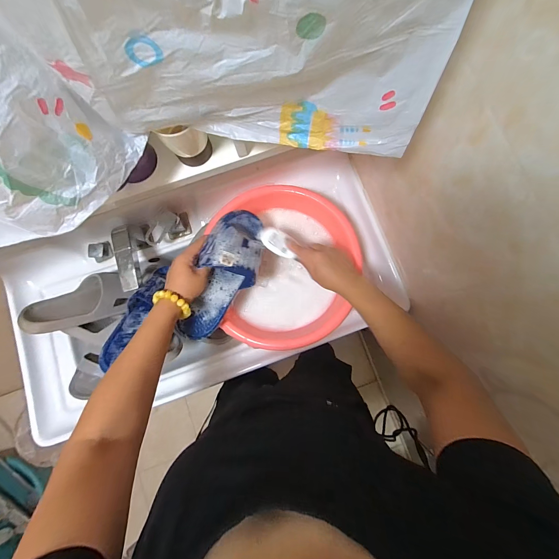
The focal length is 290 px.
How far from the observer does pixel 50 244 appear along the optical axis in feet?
2.254

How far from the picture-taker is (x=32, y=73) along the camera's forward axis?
0.795 feet

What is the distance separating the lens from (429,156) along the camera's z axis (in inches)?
16.19

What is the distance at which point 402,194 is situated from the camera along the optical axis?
0.526 meters

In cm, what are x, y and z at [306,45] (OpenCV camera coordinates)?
(2.1, -18.1, 20.7)

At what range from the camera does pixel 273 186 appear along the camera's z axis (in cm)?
63.2

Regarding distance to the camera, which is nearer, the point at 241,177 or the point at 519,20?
the point at 519,20

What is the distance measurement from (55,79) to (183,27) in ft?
0.510

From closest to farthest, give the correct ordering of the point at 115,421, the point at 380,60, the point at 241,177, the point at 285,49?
the point at 285,49, the point at 380,60, the point at 115,421, the point at 241,177

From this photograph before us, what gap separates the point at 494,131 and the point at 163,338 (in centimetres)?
51.1

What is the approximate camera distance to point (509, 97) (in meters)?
0.265

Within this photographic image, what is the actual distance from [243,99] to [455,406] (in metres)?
0.427

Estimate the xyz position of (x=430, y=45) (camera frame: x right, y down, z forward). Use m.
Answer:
(0.129, -0.200, 0.226)

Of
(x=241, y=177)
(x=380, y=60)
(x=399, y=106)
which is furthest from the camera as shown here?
(x=241, y=177)

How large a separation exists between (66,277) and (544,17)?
0.956 m

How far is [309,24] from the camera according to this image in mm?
188

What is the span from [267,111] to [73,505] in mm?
455

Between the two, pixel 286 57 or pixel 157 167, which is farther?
pixel 157 167

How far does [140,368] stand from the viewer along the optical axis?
422 mm

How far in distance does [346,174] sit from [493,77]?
0.428 meters

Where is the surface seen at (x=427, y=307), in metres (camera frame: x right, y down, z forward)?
(0.313, 0.056, 0.603)

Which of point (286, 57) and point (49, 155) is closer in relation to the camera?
point (286, 57)

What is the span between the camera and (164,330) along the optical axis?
1.506 feet
